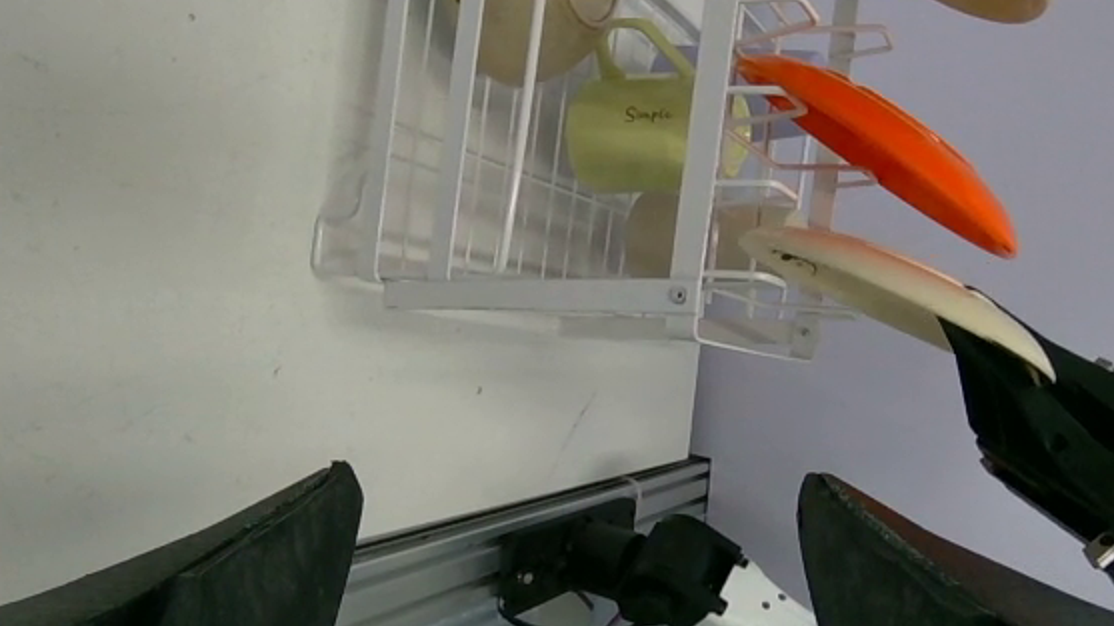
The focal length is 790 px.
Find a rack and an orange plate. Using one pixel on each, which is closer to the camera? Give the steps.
Rack: at (475, 217), depth: about 55.2 cm
Orange plate: at (847, 117), depth: about 30.9 cm
Depths: 30.9 < 55.2
Closer: orange plate
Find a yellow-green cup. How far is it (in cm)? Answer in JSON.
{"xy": [625, 121], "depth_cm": 52.9}
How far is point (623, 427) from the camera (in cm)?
77.4
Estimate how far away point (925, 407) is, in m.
0.825
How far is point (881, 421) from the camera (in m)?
0.850
